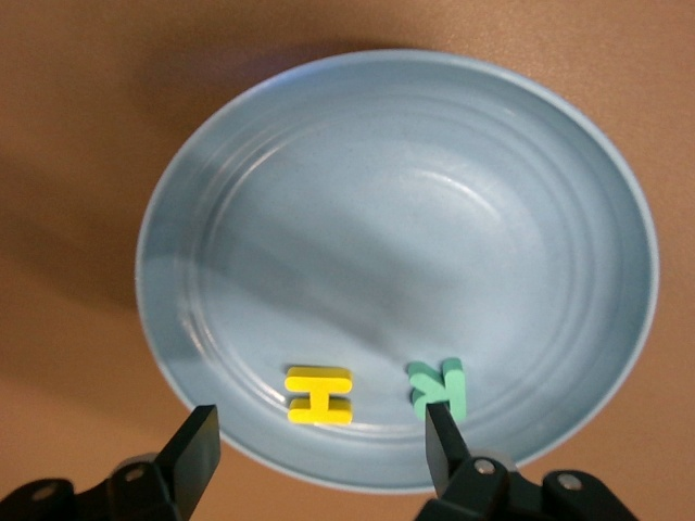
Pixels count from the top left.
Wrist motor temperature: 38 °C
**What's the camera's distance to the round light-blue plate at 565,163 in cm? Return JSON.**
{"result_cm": 14.1}

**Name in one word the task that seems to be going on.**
grasping

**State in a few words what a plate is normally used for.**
serving or holding food

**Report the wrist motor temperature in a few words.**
38 °C

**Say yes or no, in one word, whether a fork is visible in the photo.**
no

